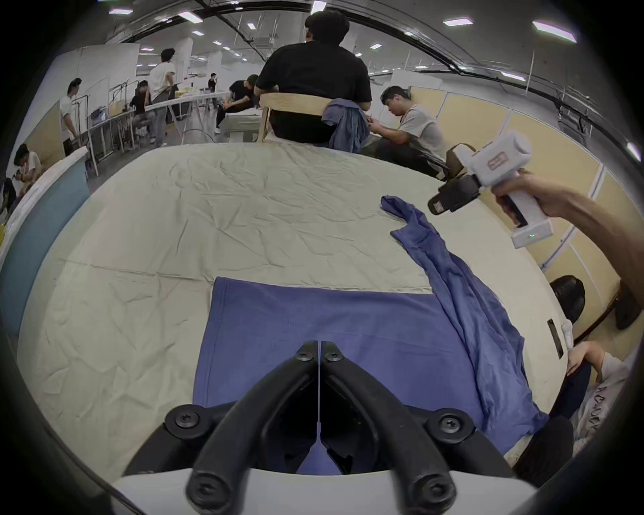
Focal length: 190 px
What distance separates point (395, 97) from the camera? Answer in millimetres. 1056 millimetres.
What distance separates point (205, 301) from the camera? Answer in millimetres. 208 millimetres.
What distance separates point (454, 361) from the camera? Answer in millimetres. 214 millimetres.
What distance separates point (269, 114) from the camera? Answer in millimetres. 814 millimetres.
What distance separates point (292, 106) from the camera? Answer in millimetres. 675 millimetres.
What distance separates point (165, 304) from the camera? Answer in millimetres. 188 millimetres.
